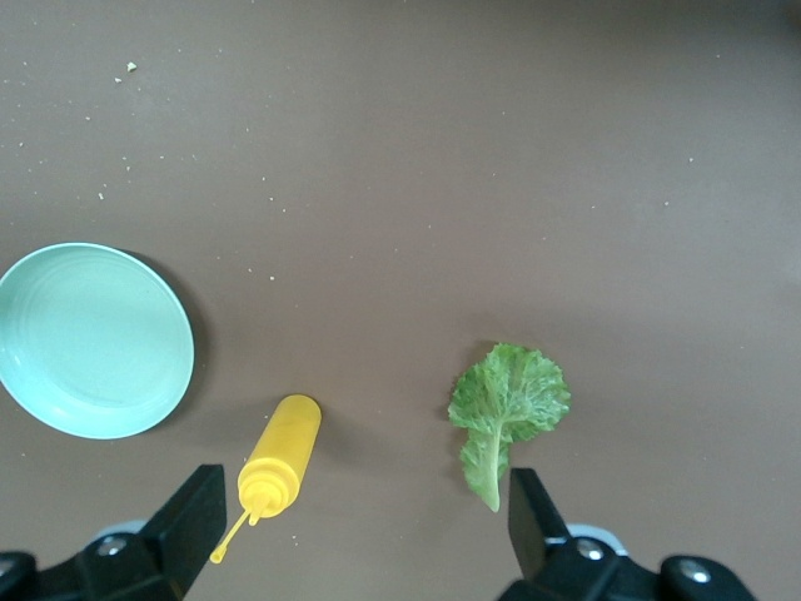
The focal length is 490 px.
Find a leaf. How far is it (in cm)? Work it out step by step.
Position in the image: (507, 401)
Edges: (461, 467), (542, 354)
Size in the image = sqrt((542 - 461)**2 + (467 - 354)**2) = 139 px
Actual size ~ 14.5 cm
Depth = focal length * actual size / size in the image = 490 * 14.5 / 139 = 51.1 cm
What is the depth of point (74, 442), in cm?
51.5
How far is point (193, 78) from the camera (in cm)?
44.2
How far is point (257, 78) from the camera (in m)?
0.443
